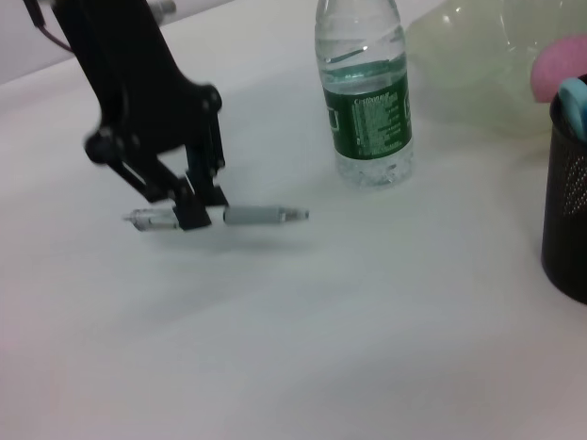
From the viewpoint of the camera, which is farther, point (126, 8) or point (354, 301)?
point (354, 301)

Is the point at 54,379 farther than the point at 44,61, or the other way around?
the point at 44,61

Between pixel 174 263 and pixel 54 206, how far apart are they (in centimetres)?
16.3

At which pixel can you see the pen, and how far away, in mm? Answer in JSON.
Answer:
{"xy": [263, 215], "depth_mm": 357}

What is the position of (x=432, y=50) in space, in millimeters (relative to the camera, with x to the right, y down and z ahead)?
(125, -152, 513)

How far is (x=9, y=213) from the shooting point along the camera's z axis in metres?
0.52

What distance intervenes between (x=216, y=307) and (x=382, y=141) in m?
0.16

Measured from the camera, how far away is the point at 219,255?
1.347ft

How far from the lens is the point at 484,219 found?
383 millimetres

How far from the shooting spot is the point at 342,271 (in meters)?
0.37

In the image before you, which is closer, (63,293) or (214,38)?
(63,293)

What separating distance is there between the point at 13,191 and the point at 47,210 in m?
0.06

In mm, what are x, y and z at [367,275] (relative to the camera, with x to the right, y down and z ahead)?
(48, 36, 366)

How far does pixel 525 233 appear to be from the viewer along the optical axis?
1.198ft

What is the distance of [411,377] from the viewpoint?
30.3 centimetres

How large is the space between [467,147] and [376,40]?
5.22 inches

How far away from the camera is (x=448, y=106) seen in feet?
1.64

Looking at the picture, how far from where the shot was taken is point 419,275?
1.169 ft
